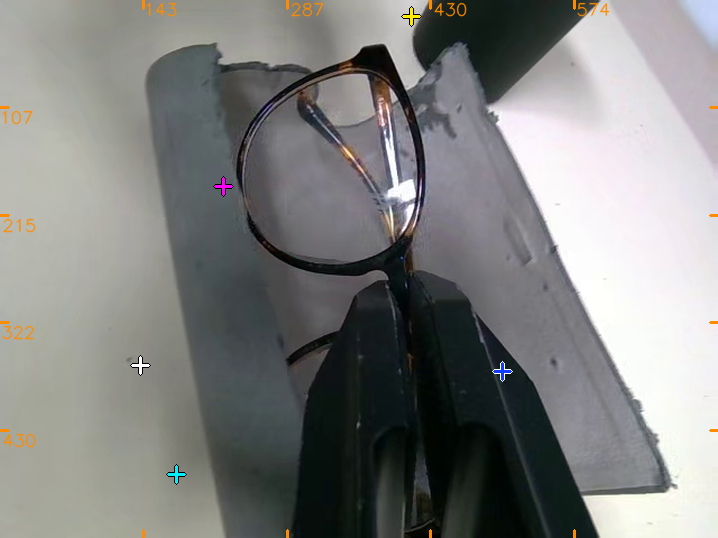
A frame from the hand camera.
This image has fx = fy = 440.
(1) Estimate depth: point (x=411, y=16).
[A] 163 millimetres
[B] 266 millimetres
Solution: [B] 266 millimetres
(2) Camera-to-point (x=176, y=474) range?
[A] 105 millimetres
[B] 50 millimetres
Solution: [A] 105 millimetres
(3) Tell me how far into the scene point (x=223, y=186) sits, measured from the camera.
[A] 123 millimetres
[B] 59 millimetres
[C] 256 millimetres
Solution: [A] 123 millimetres
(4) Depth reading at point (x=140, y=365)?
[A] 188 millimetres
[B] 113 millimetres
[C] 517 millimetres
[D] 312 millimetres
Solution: [B] 113 millimetres
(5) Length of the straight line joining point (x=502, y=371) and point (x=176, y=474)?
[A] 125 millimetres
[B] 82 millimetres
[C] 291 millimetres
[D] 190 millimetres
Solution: [B] 82 millimetres
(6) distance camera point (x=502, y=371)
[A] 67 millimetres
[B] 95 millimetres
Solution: [A] 67 millimetres
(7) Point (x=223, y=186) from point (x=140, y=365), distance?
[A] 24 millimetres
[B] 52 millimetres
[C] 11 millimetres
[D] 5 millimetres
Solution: [B] 52 millimetres
